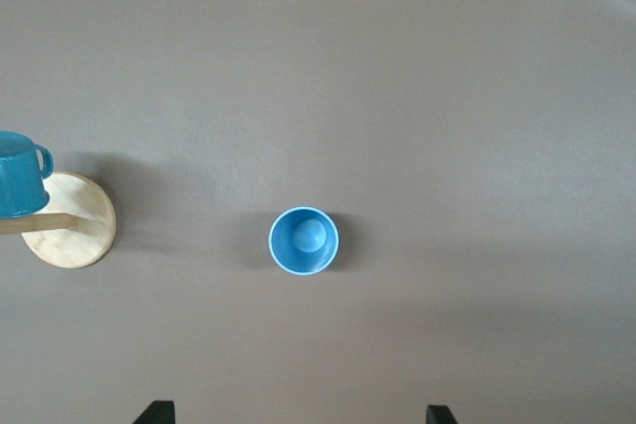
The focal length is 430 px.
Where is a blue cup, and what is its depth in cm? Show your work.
Position in the image: (10, 170)
Endpoints: (12, 132), (12, 216)
Size in the image = 216 - 132 = 84 px
Physical size ≈ 8.9 cm
Distance = focal length × physical size / size in the image = 430 × 8.9 / 84 = 45.6 cm
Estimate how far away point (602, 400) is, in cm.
62.4
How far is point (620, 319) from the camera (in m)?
0.606
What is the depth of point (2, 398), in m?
0.633
